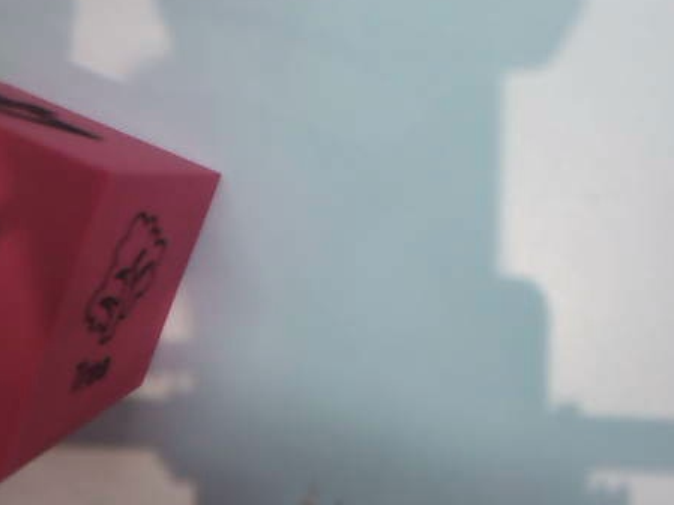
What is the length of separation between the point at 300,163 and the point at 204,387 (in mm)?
53

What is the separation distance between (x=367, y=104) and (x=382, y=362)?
5.4 cm

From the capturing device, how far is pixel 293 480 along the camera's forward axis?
150mm

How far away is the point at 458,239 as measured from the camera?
14.0cm

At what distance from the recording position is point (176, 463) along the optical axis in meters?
0.154

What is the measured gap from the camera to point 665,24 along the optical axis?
0.130 meters

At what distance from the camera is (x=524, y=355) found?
14.0 centimetres

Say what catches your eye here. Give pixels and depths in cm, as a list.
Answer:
- red letter block (42, 296): 9.9 cm

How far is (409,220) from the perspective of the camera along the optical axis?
0.462 feet

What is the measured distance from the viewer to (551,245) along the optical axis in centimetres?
13.7

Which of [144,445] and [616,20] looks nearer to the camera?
[616,20]

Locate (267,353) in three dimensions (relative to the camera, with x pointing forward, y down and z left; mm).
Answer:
(148, 22, 15)

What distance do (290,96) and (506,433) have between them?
0.275ft

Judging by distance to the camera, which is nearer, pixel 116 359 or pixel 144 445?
pixel 116 359

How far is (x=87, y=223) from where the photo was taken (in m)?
0.097

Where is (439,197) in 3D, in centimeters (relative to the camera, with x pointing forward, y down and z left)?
(13.9, -1.1, -2.1)

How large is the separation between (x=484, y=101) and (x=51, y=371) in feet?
0.301
